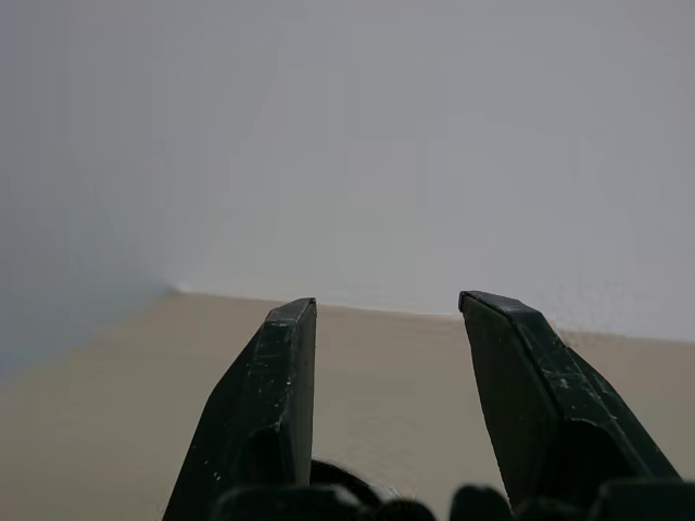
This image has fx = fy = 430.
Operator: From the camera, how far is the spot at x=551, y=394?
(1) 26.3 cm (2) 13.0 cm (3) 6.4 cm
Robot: 3
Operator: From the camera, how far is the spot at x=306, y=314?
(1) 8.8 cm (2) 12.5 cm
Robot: 1
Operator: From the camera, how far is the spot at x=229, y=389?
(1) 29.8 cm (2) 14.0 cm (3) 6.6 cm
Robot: 3
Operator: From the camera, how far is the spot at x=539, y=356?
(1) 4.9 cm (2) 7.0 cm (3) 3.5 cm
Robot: 2
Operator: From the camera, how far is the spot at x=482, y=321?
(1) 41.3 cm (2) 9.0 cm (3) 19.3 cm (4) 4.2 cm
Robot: 2
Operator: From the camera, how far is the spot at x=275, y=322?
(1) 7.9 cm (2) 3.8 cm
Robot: 1
